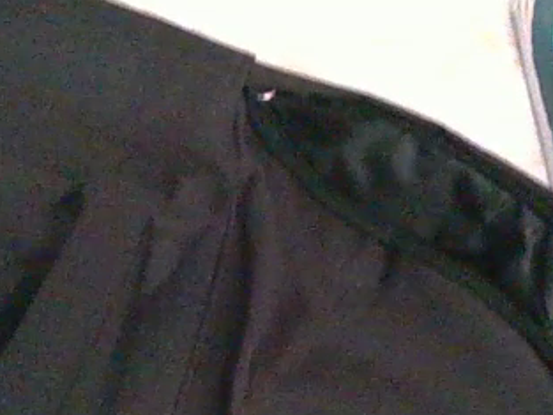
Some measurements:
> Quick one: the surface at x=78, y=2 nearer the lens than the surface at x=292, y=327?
no
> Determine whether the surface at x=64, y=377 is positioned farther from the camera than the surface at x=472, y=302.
no
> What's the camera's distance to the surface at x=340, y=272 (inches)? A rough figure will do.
11 in
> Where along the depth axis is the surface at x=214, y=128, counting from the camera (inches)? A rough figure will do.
12 in
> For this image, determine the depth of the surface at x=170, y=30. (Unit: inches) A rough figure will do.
12 in
